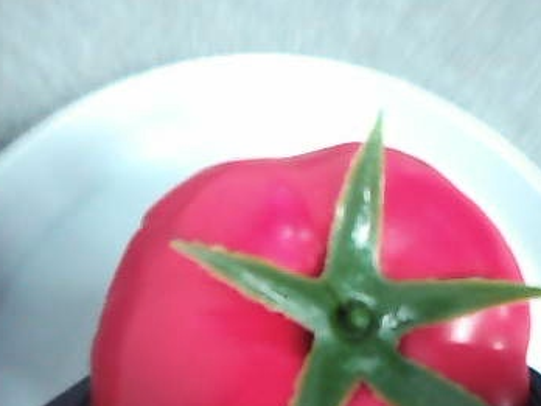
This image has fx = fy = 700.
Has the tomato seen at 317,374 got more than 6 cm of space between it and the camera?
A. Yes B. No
A. Yes
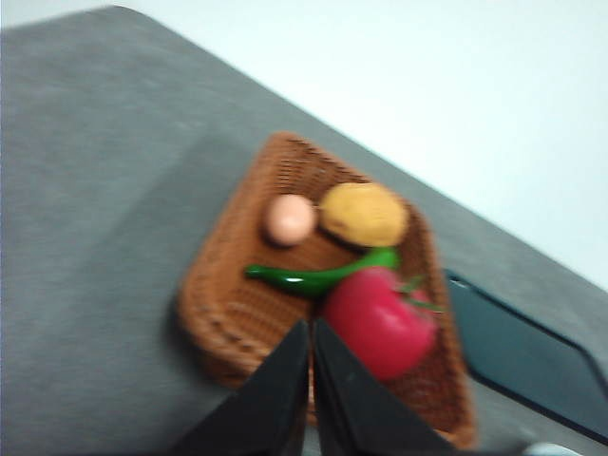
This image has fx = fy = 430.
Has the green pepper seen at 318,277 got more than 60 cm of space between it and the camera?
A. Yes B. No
B. No
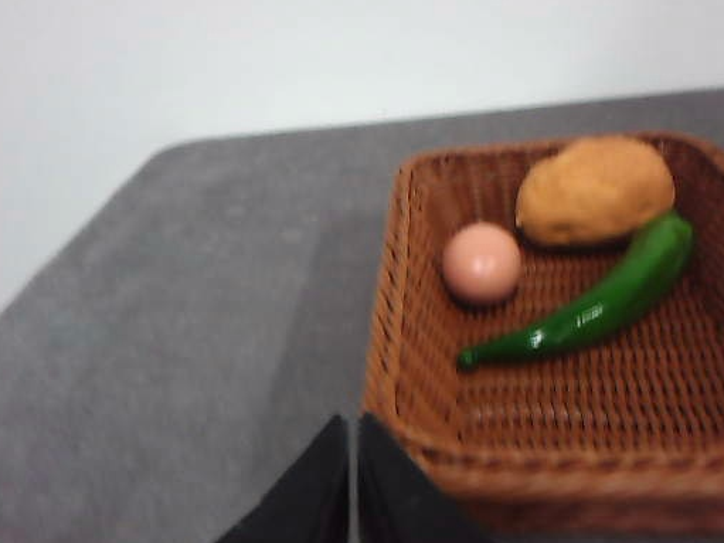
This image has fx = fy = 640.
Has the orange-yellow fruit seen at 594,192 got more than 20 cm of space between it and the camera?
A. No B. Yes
B. Yes
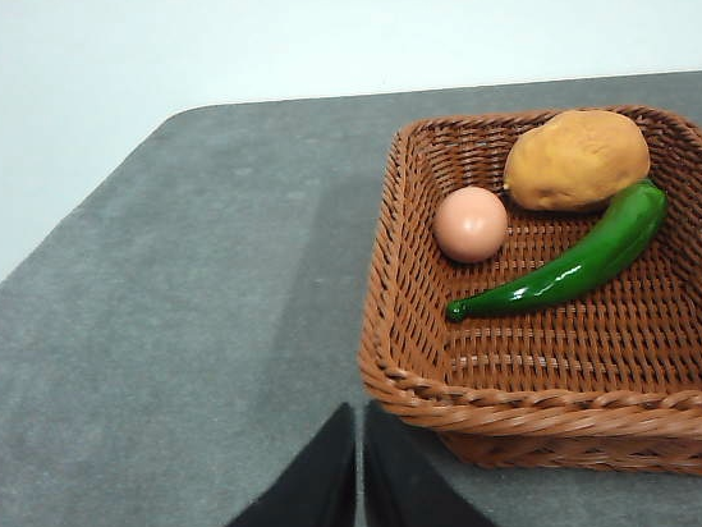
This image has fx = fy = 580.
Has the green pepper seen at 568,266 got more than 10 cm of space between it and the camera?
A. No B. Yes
B. Yes
